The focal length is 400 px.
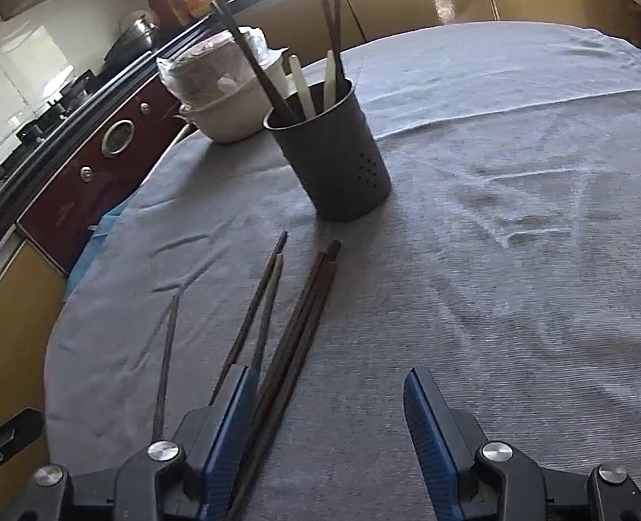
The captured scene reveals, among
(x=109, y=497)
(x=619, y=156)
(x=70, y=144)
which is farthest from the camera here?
(x=70, y=144)

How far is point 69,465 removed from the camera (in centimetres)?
28.9

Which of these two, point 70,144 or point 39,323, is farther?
point 70,144

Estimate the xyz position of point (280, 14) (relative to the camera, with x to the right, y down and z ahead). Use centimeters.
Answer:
(-12.6, -76.7, 108.0)

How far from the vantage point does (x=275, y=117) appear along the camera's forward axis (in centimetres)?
33.3

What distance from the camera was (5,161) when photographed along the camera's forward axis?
930mm

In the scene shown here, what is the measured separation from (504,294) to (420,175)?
0.510ft

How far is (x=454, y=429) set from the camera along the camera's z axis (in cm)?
8.5

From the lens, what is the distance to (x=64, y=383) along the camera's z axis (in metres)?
0.37

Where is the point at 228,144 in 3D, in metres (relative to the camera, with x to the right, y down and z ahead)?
(-0.144, -0.182, 0.604)

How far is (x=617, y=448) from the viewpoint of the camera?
0.14 metres

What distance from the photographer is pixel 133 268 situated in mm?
468

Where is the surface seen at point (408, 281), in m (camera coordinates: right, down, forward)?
(0.061, 0.014, 0.277)

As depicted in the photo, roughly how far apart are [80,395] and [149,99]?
2.296 ft

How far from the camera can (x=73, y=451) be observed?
0.30 metres

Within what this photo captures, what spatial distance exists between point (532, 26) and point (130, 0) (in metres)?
1.81

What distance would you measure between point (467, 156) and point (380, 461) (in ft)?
0.88

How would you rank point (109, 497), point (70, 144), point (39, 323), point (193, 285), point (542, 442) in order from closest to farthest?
point (109, 497)
point (542, 442)
point (193, 285)
point (39, 323)
point (70, 144)

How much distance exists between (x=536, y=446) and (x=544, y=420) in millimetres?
15

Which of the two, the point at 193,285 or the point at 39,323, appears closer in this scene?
the point at 193,285

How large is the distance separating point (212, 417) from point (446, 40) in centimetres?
66.1

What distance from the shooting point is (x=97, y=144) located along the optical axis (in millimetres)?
660

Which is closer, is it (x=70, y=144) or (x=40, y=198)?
(x=40, y=198)
